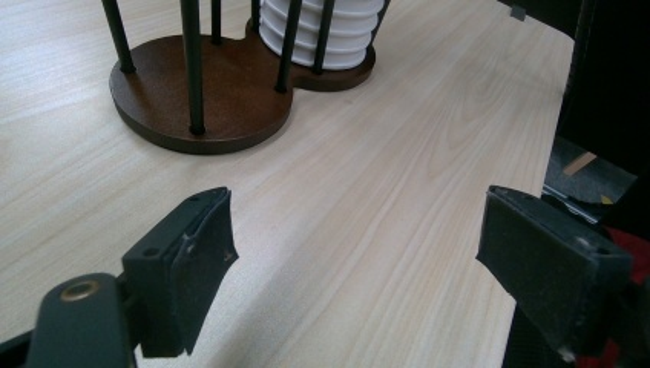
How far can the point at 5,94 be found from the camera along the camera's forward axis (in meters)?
0.178

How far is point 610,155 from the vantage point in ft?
4.217

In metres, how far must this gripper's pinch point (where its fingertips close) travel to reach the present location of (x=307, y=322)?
0.064

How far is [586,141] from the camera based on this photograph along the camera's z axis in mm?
1306

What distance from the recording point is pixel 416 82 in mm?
288

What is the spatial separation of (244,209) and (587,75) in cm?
144.8

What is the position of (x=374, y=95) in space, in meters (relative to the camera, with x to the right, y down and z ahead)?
(0.039, -0.069, 0.260)

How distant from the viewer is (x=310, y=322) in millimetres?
146

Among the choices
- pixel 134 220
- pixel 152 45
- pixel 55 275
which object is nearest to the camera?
pixel 55 275

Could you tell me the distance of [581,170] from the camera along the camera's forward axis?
56.48 inches

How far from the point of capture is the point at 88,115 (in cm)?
18.3

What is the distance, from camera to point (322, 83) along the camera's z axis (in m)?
0.240

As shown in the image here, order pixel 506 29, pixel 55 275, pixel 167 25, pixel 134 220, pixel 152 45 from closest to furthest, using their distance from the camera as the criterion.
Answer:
pixel 55 275
pixel 134 220
pixel 152 45
pixel 167 25
pixel 506 29

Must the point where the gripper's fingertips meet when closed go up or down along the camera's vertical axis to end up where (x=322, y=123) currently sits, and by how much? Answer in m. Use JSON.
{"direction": "up", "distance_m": 0.049}

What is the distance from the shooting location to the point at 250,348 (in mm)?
134

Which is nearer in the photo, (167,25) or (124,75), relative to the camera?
(124,75)

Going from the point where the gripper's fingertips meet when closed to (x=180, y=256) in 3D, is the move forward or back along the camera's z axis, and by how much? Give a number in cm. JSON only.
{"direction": "back", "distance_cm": 4.6}

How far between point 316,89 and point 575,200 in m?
1.403

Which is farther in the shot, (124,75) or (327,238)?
(124,75)

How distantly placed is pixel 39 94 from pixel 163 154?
0.079m

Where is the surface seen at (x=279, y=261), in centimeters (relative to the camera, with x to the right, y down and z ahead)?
(-2.2, 3.7, 15.9)

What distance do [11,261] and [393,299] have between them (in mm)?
163

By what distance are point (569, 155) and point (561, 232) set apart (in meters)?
1.727

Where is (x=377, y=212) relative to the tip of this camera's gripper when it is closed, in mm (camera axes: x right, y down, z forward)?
(21, 9, 78)

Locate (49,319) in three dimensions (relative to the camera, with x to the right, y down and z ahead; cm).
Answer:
(-4.4, 2.2, 5.3)

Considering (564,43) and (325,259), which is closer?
(325,259)

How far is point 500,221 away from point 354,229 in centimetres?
9.8
